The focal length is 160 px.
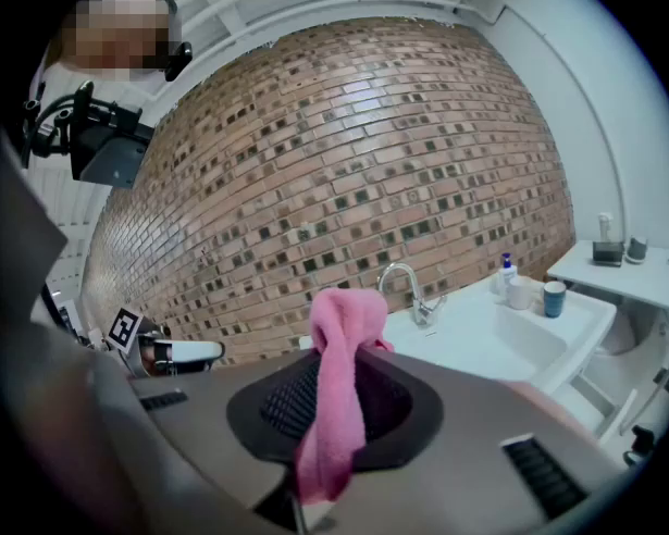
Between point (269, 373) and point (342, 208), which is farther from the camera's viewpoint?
point (342, 208)

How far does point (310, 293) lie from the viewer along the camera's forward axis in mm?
651

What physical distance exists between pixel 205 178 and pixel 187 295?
621 millimetres

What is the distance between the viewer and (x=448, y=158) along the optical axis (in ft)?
1.63

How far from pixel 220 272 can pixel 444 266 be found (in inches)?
38.41

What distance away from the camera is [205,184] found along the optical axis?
2.008ft

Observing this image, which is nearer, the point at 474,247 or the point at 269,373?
the point at 269,373

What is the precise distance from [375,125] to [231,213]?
0.70 m

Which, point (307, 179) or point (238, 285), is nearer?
point (307, 179)

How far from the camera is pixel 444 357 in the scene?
1.360ft

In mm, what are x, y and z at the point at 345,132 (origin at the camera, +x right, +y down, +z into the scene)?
(39, -523, 522)

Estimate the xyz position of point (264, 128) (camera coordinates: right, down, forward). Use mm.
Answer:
(-303, -590, 544)

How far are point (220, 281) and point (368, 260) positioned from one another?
0.68 meters

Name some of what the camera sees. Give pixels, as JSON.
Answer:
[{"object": "blue cup", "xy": [554, 299]}, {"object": "white cup", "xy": [521, 293]}, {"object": "bottle", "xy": [505, 273]}]

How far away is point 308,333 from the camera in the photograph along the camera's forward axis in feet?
2.26

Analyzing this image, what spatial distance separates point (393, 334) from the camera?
0.57 m

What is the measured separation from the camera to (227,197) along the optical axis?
24.12 inches

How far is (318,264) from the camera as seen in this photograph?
0.63 meters
